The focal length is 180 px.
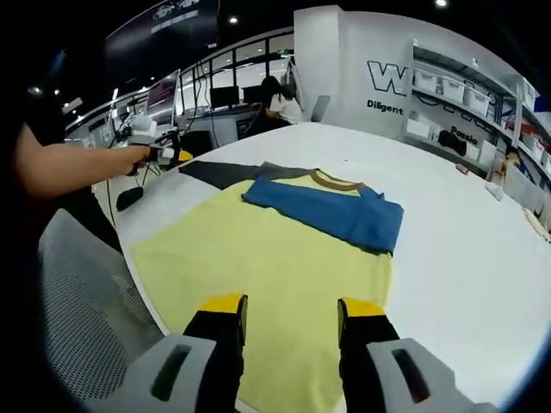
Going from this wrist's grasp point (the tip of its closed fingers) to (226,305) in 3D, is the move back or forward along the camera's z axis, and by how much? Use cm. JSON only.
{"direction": "back", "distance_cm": 4.1}

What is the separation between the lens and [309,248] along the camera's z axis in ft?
0.829

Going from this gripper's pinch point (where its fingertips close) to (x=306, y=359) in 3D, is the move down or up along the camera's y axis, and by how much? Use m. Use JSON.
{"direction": "down", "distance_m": 0.085}

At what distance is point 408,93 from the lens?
123.9cm

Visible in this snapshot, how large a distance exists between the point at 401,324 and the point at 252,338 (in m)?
0.167

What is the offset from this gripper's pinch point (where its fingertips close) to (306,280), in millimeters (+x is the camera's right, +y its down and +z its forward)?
(14, 25, 83)

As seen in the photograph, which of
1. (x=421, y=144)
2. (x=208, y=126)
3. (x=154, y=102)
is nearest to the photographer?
(x=154, y=102)

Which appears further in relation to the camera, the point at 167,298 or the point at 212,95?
the point at 212,95

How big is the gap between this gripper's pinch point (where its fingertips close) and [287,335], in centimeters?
7.5

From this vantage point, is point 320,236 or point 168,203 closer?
point 320,236

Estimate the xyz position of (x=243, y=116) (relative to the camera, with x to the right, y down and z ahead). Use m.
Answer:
(-0.526, -1.219, 1.971)

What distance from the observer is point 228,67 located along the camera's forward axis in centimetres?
321.9

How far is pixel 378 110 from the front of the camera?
2.002 meters

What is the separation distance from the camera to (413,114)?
1.514 meters

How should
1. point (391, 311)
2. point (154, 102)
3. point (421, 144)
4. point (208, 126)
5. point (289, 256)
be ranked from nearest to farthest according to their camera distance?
1. point (391, 311)
2. point (289, 256)
3. point (154, 102)
4. point (421, 144)
5. point (208, 126)

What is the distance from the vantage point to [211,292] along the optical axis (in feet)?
0.641

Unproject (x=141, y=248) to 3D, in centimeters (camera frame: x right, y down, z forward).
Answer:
(-25.8, 5.9, 24.7)

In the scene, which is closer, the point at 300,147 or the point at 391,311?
the point at 391,311

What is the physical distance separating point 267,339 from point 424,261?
0.818ft

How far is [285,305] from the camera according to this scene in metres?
0.186

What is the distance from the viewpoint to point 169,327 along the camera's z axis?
0.494 ft

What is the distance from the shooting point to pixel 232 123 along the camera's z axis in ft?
6.374

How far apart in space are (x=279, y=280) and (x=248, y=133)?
228.2 centimetres

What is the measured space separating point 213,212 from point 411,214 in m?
0.393

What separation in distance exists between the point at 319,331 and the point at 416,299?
0.440ft

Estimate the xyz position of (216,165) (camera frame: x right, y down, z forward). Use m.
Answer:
(-0.210, -0.151, 0.511)

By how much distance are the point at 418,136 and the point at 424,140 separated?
0.075 metres
